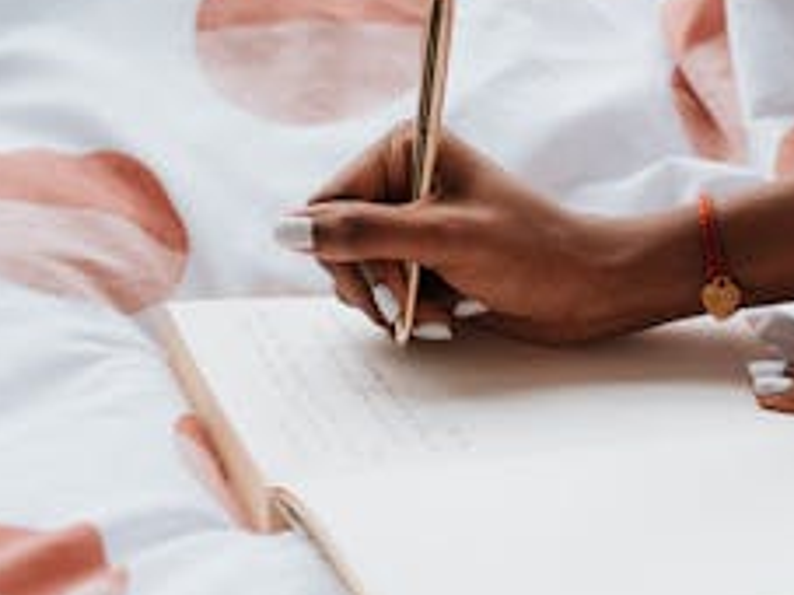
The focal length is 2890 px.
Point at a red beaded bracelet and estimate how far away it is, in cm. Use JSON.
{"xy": [715, 264], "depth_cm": 113.3}
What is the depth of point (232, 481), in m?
1.061
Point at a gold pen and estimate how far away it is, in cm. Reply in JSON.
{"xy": [428, 127], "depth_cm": 107.7}
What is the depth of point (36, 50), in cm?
123.6
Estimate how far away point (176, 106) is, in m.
1.231
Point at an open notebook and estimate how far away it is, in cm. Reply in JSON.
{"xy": [536, 481], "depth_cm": 100.9}
